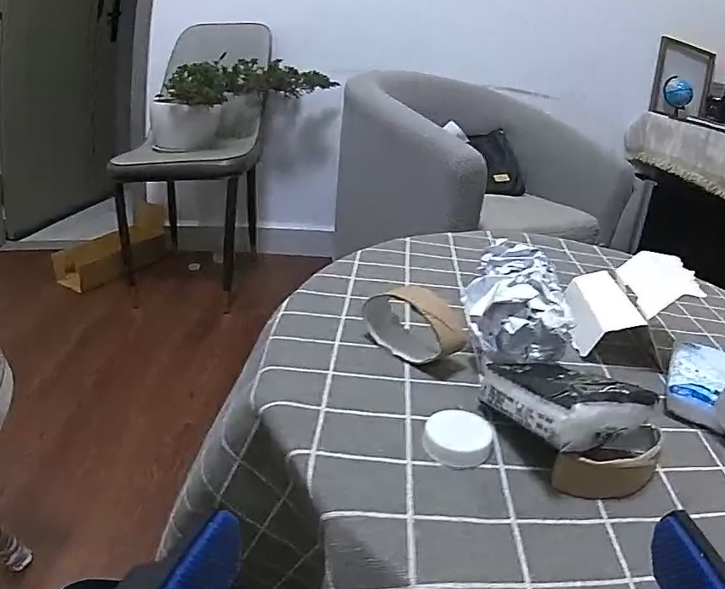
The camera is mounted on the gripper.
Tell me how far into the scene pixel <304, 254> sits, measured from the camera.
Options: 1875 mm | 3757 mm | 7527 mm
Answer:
1875 mm
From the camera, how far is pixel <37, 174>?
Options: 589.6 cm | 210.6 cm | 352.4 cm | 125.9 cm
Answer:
210.6 cm
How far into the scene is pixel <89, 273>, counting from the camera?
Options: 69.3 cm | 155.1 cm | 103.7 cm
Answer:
155.1 cm
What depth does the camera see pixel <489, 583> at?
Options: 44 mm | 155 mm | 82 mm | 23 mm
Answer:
155 mm
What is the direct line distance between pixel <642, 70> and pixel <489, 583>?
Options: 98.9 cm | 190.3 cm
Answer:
190.3 cm
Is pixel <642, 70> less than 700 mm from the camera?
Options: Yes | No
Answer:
No
